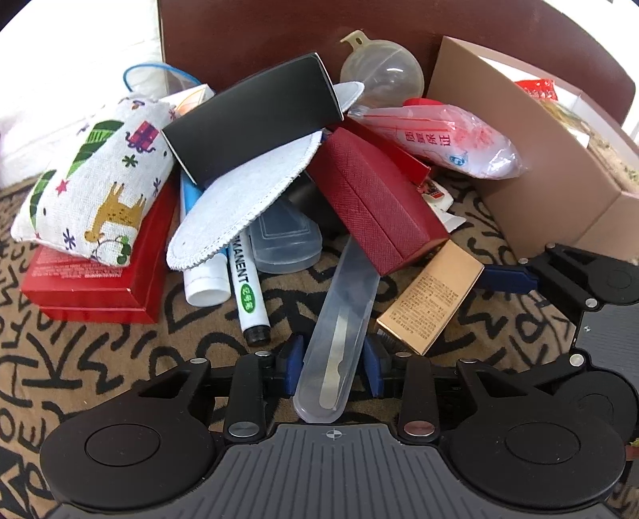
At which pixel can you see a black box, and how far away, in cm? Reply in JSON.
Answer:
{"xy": [252, 115], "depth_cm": 14.6}

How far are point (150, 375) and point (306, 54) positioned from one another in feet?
0.644

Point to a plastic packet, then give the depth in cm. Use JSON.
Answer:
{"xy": [459, 139], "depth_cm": 17.3}

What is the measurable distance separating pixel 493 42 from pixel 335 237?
13.55 inches

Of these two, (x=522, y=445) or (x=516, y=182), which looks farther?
(x=516, y=182)

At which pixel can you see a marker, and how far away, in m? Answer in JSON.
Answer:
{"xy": [248, 295], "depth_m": 0.164}

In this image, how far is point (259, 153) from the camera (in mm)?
161

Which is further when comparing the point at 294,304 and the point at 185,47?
the point at 185,47

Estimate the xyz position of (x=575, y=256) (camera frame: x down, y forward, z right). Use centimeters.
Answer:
(-0.9, 14.5, 15.8)

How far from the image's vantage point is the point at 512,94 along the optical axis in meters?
0.183

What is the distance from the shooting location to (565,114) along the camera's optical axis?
0.247 metres

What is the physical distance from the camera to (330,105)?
14.5cm

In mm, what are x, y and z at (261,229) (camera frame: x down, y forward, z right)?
(-25, 175, -41)

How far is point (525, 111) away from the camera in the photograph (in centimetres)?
17.6

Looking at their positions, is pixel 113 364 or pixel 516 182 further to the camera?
pixel 516 182

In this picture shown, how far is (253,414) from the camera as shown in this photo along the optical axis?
0.067 m

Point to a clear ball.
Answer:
(382, 71)

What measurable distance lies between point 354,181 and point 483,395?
12.2 cm

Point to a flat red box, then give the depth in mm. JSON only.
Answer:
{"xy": [99, 276], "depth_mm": 128}

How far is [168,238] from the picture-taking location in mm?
180

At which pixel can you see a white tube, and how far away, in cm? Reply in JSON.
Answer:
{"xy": [203, 280], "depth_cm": 15.9}

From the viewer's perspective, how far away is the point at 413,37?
25.3cm

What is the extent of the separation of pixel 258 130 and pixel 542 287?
194mm
